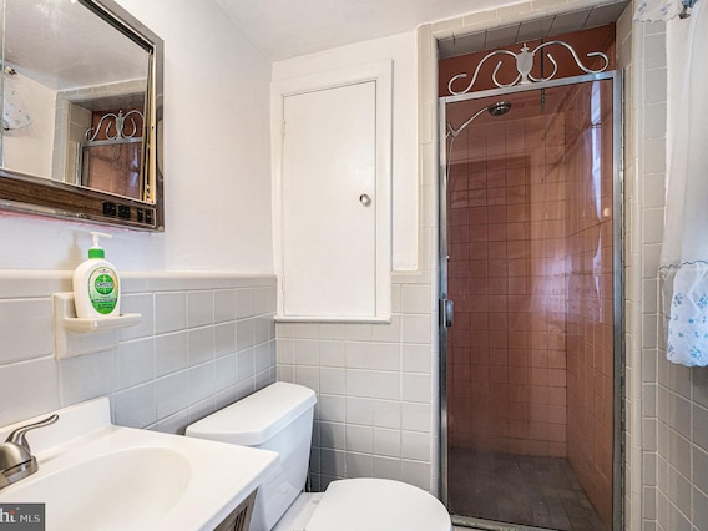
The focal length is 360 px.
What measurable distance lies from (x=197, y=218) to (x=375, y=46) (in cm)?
103

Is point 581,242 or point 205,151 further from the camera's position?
point 581,242

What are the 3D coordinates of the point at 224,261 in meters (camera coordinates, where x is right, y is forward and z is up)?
(-0.47, 1.32, 0.02)

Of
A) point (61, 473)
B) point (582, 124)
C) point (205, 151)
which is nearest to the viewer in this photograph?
point (61, 473)

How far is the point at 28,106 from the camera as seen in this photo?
762mm

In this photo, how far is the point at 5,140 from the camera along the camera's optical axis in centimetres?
72

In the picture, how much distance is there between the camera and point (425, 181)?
4.69 feet

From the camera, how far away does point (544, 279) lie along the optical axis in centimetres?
156

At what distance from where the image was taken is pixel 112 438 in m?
0.81

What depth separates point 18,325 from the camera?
2.36 ft

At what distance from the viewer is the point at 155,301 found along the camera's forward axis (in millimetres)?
1012

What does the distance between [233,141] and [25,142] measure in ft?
2.33

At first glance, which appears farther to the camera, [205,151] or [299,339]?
[299,339]

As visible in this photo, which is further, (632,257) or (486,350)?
(486,350)

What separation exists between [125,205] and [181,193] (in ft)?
0.72

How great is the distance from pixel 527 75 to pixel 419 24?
1.58 feet

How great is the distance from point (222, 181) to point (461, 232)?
1003mm

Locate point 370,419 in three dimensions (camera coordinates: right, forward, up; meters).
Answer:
(0.07, 1.49, -0.64)

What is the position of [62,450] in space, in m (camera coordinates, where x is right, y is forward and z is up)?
(-0.61, 0.75, -0.39)

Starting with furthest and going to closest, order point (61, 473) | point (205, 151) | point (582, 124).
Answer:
point (582, 124)
point (205, 151)
point (61, 473)

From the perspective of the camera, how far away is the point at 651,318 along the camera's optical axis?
1213 mm

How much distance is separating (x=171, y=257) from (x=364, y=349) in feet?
2.68

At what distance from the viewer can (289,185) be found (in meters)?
1.61
